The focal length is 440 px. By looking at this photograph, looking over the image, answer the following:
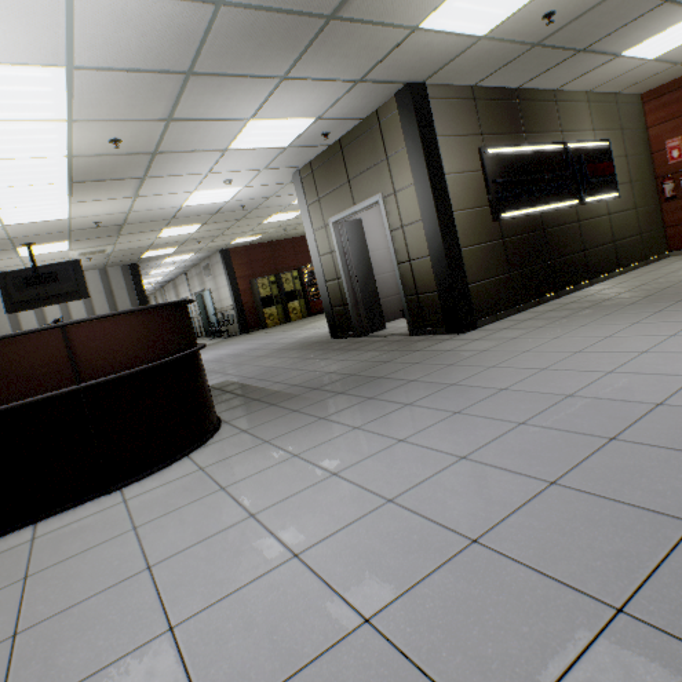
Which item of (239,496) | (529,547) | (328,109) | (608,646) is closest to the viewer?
(608,646)

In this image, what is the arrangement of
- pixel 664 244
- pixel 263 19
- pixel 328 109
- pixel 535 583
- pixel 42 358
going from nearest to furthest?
pixel 535 583
pixel 42 358
pixel 263 19
pixel 328 109
pixel 664 244

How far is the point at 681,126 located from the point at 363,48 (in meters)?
7.43

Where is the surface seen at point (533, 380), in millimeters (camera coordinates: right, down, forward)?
(1426, 287, 3302)

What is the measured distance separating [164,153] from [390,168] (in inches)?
123

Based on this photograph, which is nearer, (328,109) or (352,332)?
(328,109)

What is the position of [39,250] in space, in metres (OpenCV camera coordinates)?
(-6.70, -2.04, 9.61)

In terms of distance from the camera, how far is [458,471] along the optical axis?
7.24ft

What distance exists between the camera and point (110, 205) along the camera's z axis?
7.62 metres

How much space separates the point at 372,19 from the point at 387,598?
4474mm

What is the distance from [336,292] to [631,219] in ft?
18.9

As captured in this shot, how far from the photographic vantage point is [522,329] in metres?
5.23

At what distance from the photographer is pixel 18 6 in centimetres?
277

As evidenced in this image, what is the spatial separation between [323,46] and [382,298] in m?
5.53

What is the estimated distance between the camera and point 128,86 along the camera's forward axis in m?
4.01

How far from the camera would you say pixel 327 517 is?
2073 mm

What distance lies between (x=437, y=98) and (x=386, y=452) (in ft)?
16.6

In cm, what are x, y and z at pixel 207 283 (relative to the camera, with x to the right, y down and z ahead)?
(-578, -254, 1887)

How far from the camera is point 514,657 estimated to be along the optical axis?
117cm

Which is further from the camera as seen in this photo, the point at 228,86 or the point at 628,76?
the point at 628,76

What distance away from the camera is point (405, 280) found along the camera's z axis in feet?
21.4

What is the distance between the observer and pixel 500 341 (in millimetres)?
4922

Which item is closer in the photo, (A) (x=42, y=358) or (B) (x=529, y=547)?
(B) (x=529, y=547)
